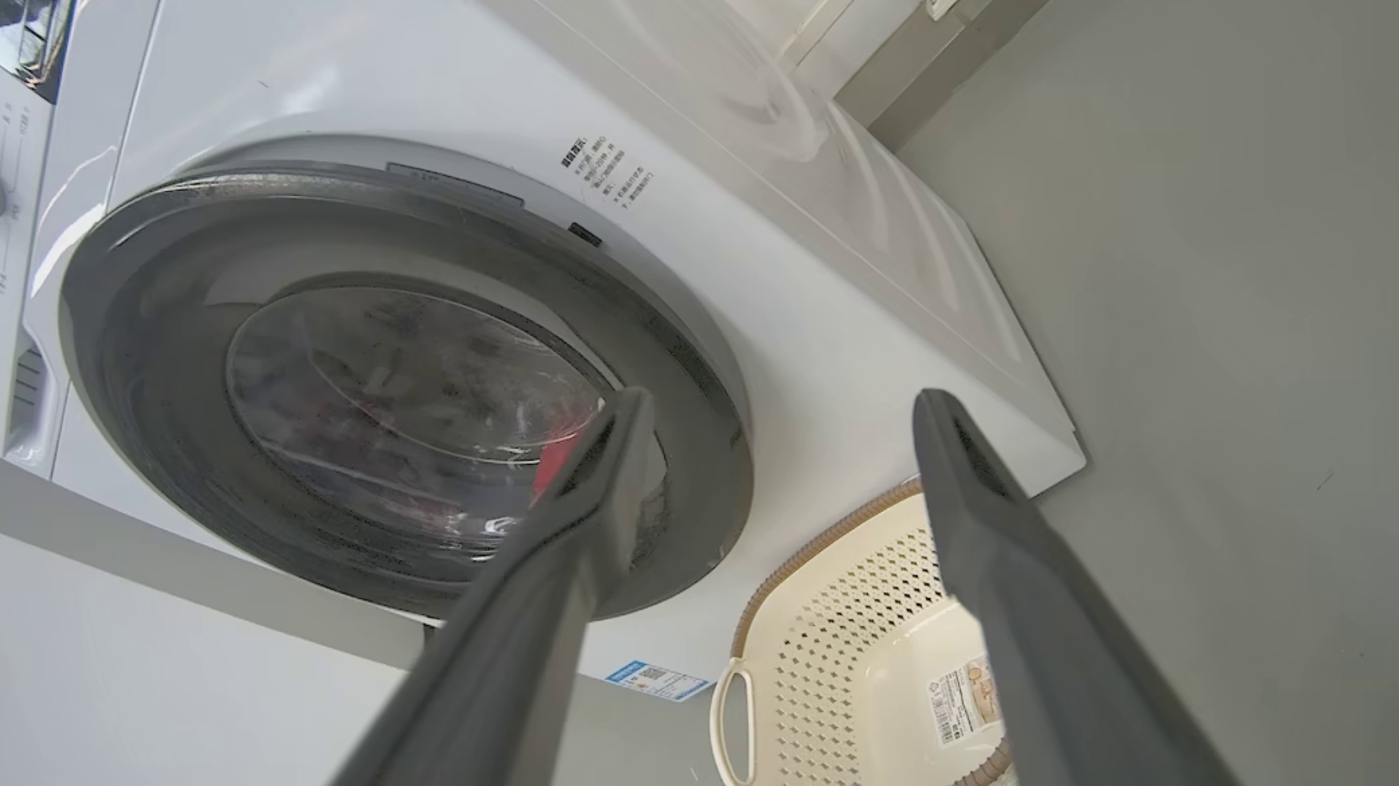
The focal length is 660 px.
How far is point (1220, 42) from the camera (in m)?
0.713
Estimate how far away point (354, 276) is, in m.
0.395
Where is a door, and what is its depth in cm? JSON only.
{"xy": [172, 262], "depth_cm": 36.7}
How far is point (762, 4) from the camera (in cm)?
123.9
